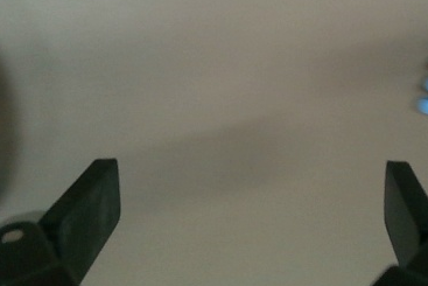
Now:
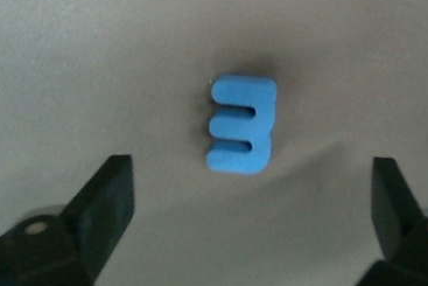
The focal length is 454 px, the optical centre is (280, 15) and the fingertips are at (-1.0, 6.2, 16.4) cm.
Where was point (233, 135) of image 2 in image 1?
out of view
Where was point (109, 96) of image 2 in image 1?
[365, 55]
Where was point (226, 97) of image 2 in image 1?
out of view
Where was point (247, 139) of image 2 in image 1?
out of view
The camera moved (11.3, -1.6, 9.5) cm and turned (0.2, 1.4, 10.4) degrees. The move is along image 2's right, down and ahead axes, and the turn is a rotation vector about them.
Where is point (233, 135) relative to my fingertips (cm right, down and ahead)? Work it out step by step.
Match in image 1: out of view, so can't triangulate
Depth ≈ 16.8 cm
Right of the camera = (x - centre x) · depth / focal length = (233 - 280) · 16.8 / 454 = -1.7 cm
Down from the camera = (y - centre y) · depth / focal length = (135 - 15) · 16.8 / 454 = 4.4 cm
Offset = (right, down, depth) - fingertips = (-1.7, 4.4, 16.8) - (-1.0, 6.2, 16.4) = (-0.7, -1.8, 0.4) cm
Would closing now pinch that exact spot? maybe
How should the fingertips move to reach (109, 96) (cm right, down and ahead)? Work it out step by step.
Match in image 1: (365, 55)
Lens distortion: small
Corrected for the turn = (365, 55) rotated by (-0.2, -1.4, -10.4) degrees = (360, 41)
Disparity in x = 360 - 109 = 251 px
Pixels from centre = 360 - 280 = 80 px
Depth = (focal length · move right - pixels from centre · move ahead) / disparity = (454 · 11.3 - 80 · 9.5) / 251 = (5130.2 - 760) / 251 = 4370.2 / 251 = 17.4 cm
Right of the camera = (x - centre x) · depth / focal length = (109 - 280) · 17.4 / 454 = -6.6 cm
Down from the camera = (y - centre y) · depth / focal length = (96 - 15) · 17.4 / 454 = 3.1 cm
Offset = (right, down, depth) - fingertips = (-6.6, 3.1, 17.4) - (-1.0, 6.2, 16.4) = (-5.6, -3.1, 1.0) cm
Would closing now pinch that exact spot? no
